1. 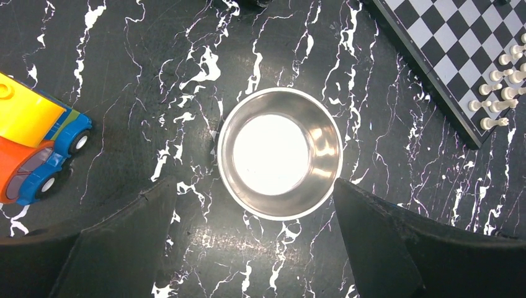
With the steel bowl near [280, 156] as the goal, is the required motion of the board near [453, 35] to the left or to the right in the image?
Left.
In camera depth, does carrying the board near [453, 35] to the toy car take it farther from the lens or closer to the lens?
Closer.
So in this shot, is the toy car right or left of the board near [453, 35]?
Left.
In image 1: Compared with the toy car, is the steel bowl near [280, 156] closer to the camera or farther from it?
Farther.
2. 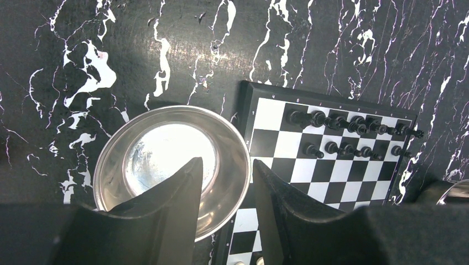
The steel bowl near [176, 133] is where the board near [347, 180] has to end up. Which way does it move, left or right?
Left.
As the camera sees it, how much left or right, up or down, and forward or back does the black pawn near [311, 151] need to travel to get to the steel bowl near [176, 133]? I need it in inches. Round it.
Left: 6 inches / up: 1 inch / back: 2 inches.
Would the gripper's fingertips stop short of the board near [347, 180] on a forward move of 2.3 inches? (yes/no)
Yes.
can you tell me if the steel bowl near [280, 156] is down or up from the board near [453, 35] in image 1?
Down.
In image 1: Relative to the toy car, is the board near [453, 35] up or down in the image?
Up.
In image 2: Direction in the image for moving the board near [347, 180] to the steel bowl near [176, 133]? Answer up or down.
Up.
